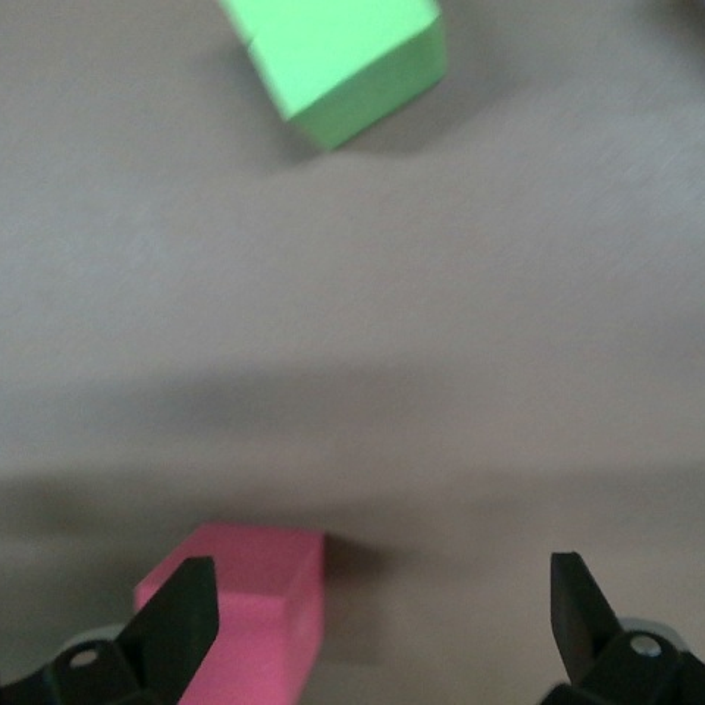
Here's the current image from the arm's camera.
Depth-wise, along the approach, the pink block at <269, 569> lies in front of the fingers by 6.7 cm.
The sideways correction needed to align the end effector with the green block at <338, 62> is 1.6 cm to the left.
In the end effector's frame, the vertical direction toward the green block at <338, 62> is up.
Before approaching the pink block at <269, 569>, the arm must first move 5.2 cm to the left and 3.7 cm down.
